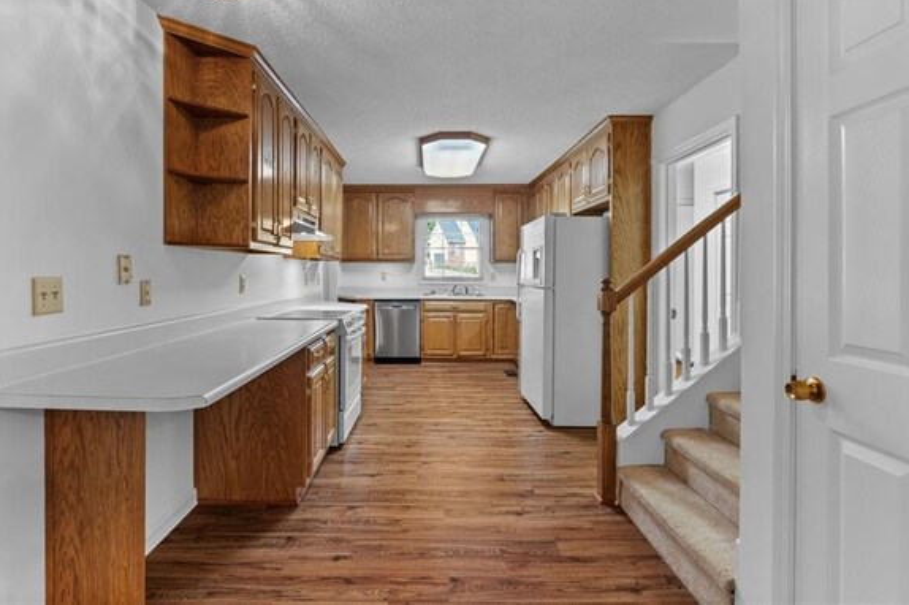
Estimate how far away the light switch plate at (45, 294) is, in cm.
155.7
